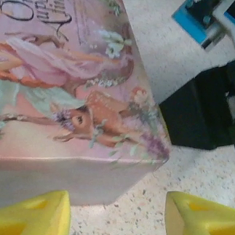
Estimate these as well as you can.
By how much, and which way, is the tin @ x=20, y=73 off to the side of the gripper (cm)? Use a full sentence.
The lateral offset of the tin @ x=20, y=73 from the gripper fingertips is 6.6 cm to the left.

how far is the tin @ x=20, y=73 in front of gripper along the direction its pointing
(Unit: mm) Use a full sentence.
The gripper's remaining advance to be level with the tin @ x=20, y=73 is 108 mm.

